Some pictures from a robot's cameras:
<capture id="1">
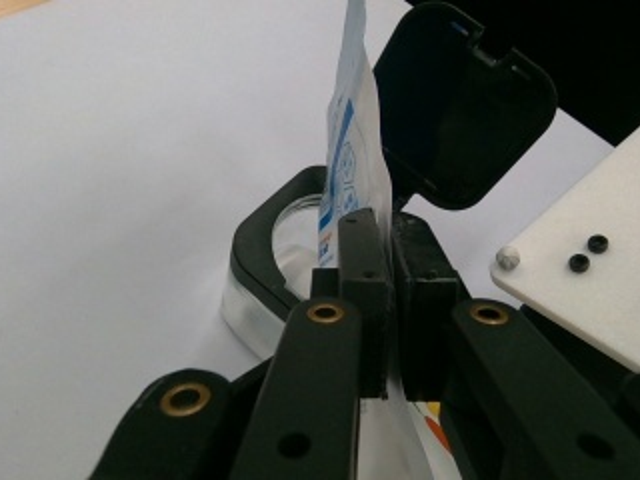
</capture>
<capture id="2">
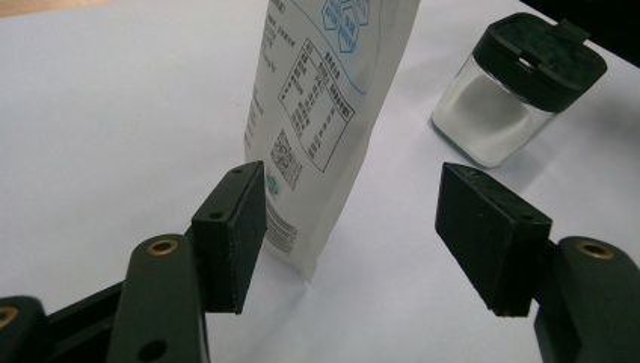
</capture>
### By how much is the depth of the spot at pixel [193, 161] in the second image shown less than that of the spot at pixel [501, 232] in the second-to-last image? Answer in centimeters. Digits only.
13.2

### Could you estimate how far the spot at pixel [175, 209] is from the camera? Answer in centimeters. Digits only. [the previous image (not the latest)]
27.0

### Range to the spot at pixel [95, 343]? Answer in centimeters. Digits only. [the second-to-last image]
22.0

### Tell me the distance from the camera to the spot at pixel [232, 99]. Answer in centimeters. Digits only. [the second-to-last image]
33.0

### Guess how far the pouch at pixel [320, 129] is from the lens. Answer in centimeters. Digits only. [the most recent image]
11.2

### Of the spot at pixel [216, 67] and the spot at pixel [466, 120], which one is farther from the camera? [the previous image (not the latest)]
spot at pixel [216, 67]

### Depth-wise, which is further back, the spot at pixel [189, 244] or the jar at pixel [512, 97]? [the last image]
jar at pixel [512, 97]

